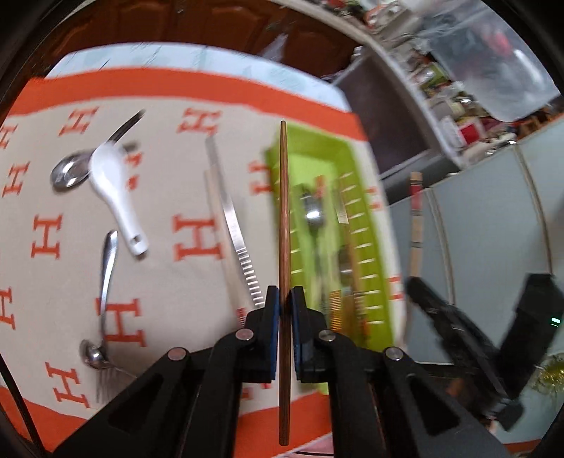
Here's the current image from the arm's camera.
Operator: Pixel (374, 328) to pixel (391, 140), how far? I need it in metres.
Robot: A string stretched from pixel (374, 328) to pixel (391, 140) would measure 0.638 metres.
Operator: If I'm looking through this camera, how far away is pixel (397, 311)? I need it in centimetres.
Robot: The camera is separated from pixel (397, 311) by 28.9 centimetres.
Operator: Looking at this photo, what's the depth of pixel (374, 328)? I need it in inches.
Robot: Relative to the camera, pixel (374, 328) sits at a depth of 9.7 inches.
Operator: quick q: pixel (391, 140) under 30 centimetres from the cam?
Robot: no
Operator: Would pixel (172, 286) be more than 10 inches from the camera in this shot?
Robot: no
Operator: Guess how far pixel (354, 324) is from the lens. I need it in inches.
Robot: The camera sees pixel (354, 324) at a depth of 9.6 inches.
